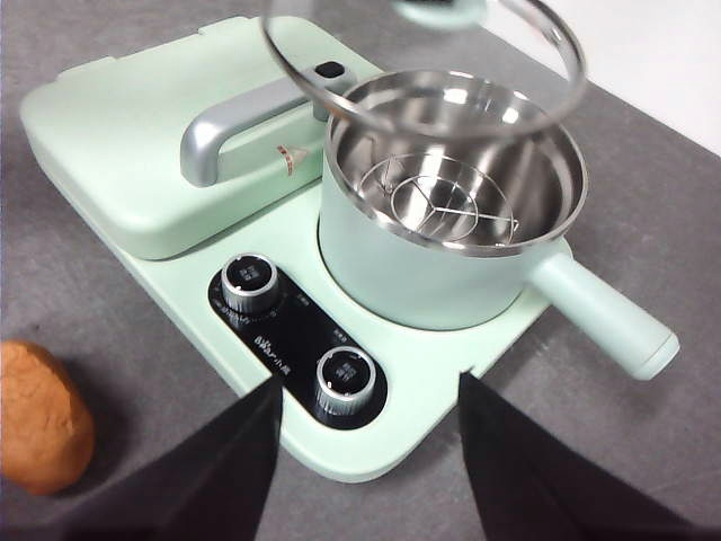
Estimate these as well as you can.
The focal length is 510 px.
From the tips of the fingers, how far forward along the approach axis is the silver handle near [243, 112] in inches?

8.9 inches

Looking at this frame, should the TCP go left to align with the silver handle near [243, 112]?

Yep

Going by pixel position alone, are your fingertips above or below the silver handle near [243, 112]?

Below

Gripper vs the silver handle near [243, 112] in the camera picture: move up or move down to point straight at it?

Up

